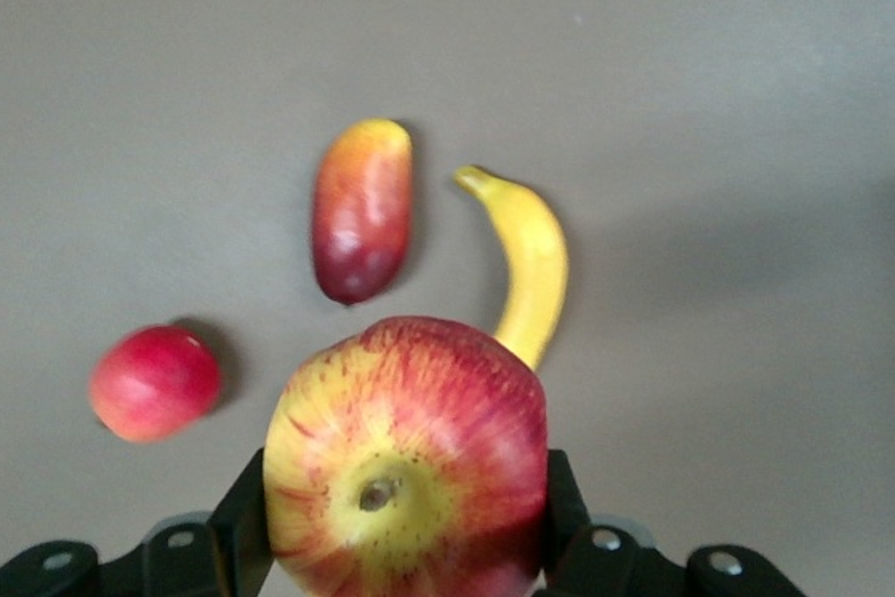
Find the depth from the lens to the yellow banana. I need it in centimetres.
39.7 cm
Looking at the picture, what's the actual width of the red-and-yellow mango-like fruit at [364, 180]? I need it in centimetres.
6.1 cm
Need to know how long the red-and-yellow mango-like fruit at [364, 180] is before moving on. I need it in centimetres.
11.4 cm
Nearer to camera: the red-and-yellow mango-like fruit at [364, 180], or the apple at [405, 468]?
The apple
